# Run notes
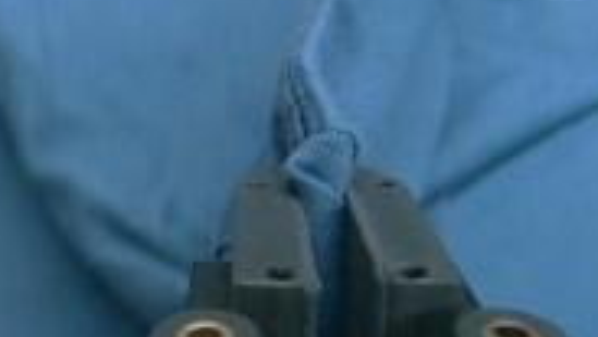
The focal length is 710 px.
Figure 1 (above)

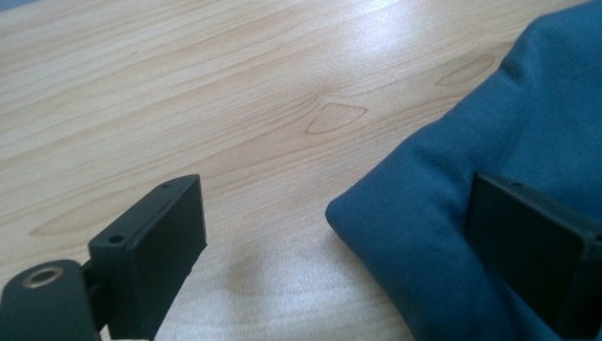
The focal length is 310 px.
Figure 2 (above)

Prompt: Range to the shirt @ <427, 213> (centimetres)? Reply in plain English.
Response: The shirt @ <427, 213> has a depth from the camera of 9.0 centimeters.

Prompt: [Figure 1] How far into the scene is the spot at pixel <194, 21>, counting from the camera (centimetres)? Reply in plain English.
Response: The spot at pixel <194, 21> is at a depth of 20.7 centimeters.

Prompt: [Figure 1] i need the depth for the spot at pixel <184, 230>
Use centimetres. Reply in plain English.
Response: The picture puts the spot at pixel <184, 230> at a depth of 17.1 centimeters.

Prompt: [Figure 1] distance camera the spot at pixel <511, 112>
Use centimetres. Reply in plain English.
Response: The distance between the camera and the spot at pixel <511, 112> comes out to 22.2 centimeters.

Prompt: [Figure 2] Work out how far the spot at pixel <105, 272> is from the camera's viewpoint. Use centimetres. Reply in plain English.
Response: The spot at pixel <105, 272> sits 6.0 centimeters from the camera.

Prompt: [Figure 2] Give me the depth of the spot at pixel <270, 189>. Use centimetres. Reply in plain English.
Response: The camera is separated from the spot at pixel <270, 189> by 13.2 centimeters.

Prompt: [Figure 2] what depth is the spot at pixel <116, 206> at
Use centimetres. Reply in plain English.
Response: Relative to the camera, the spot at pixel <116, 206> sits at a depth of 13.4 centimeters.

